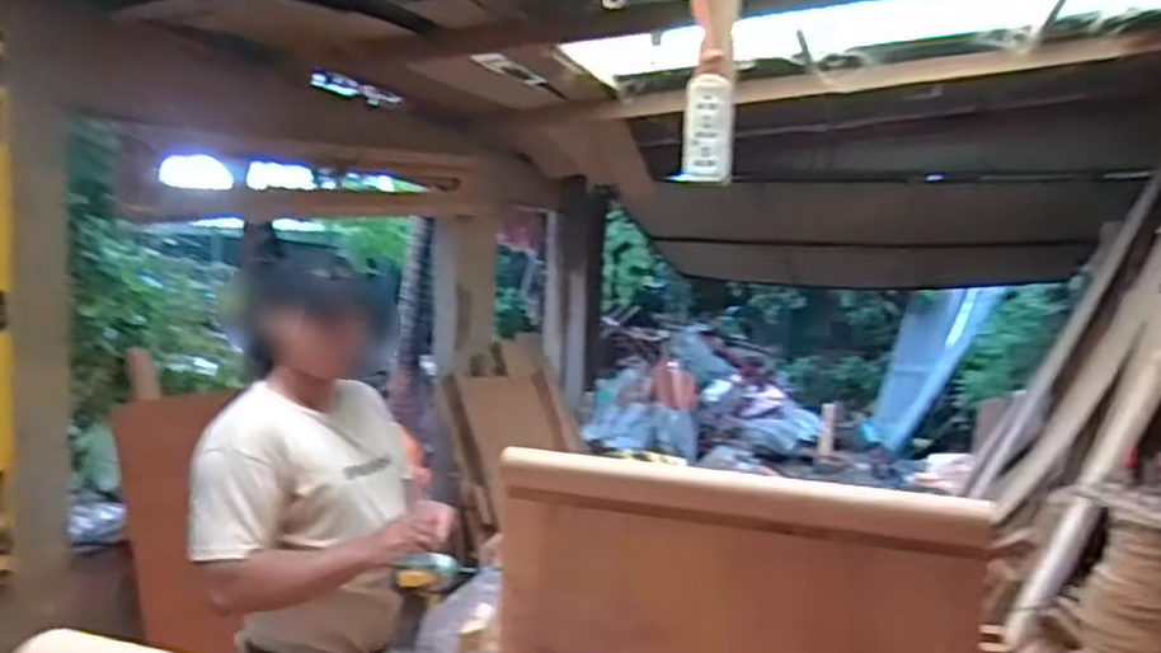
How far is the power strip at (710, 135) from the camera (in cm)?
123.5
